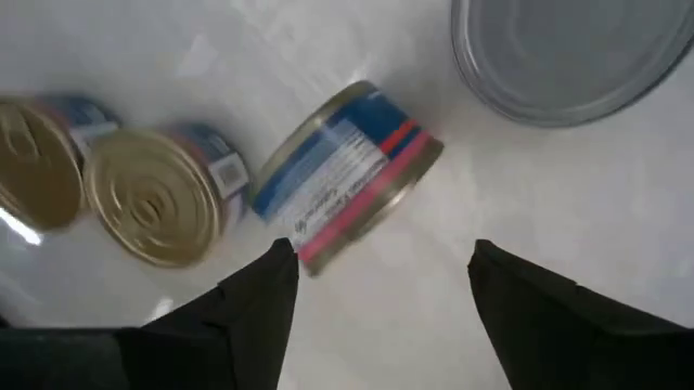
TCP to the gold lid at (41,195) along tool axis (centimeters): 10.4
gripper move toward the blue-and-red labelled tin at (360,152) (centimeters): left: 0.7, up: 2.8, forward: 2.8
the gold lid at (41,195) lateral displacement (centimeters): left: 20.0
